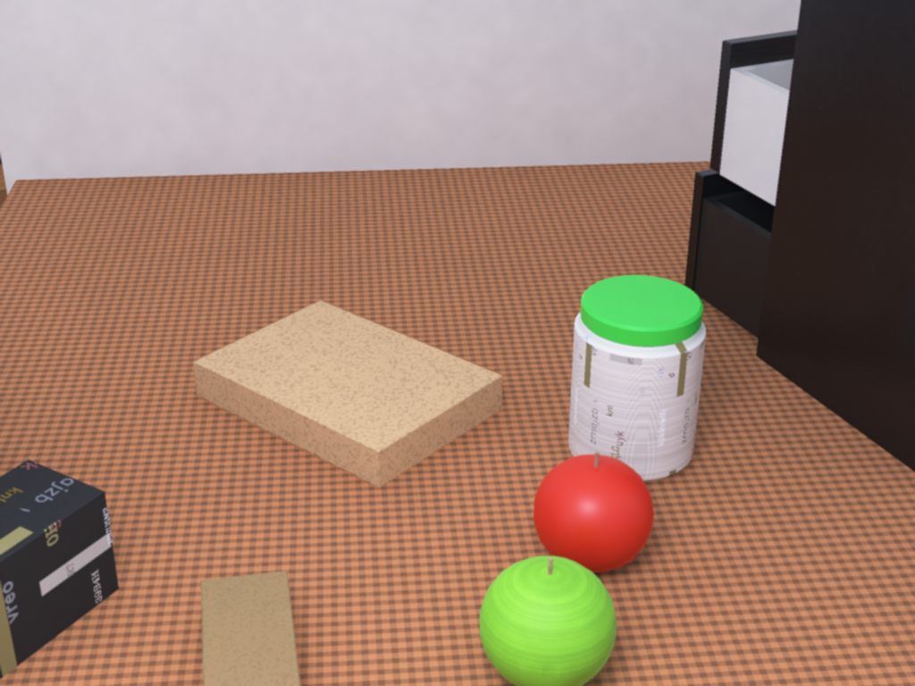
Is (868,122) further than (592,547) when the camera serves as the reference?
Yes

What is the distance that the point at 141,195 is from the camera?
4.559 ft

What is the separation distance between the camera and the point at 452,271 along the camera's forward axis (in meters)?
1.235

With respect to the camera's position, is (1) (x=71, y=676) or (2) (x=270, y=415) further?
(2) (x=270, y=415)

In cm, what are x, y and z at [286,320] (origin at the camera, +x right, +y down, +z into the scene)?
(-13.7, -1.8, 108.4)

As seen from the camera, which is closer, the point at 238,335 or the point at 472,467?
the point at 472,467

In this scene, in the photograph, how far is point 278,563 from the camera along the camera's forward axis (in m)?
0.858

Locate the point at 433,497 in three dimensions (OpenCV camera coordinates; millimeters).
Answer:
(-16, 106, 922)

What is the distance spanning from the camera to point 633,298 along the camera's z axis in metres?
0.916

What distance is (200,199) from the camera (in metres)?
1.380

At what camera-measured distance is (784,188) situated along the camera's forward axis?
102.1 cm

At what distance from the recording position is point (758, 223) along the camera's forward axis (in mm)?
1170

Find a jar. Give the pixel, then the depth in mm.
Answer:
(637, 373), 891 mm

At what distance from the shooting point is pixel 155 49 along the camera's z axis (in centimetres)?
137.2

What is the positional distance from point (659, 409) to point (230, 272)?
0.483 m

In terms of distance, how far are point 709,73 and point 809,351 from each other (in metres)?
0.495

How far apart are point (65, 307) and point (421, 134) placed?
0.447m

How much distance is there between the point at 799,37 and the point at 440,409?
37.0cm
